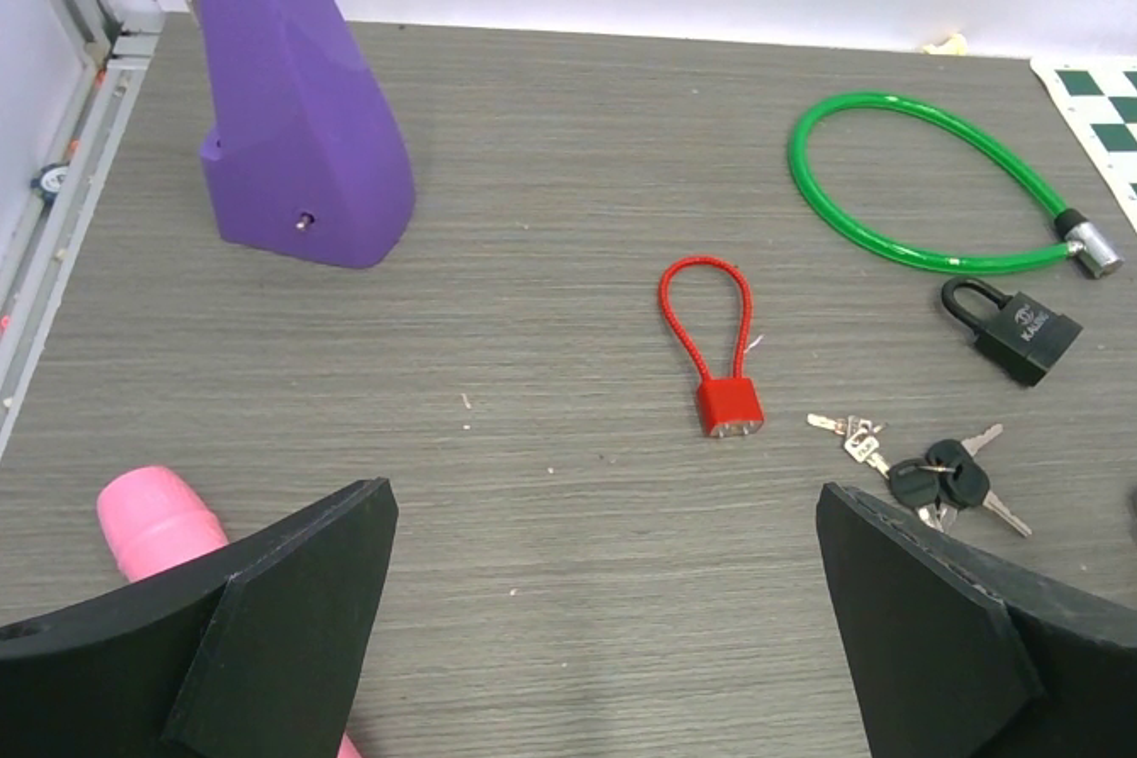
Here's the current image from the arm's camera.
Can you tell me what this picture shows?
Seen between two dark gripper jaws, a grey wood-grain surface holds a green cable loop, a red cable lock, a black padlock, some keys, and purple and pink objects.
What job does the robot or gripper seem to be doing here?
It seems to be getting ready to pick up an item from the surface.
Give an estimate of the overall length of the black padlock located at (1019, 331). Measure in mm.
89
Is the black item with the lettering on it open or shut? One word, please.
Shut
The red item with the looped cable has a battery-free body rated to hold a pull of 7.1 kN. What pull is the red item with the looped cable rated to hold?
7.1 kN
